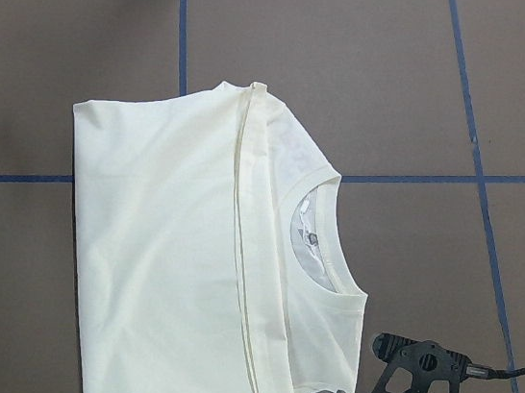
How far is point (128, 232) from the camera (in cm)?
85.9
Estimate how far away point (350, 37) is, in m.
0.981
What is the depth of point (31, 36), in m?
0.979
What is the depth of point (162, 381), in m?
0.786
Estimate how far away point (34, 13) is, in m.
0.989
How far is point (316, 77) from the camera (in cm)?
96.1
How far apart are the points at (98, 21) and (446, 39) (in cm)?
51.0
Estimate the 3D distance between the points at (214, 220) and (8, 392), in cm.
33.1
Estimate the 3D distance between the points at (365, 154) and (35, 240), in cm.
45.7
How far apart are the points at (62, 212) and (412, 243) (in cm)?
45.7
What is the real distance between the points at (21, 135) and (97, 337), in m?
0.319
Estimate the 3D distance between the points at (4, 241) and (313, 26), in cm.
54.0
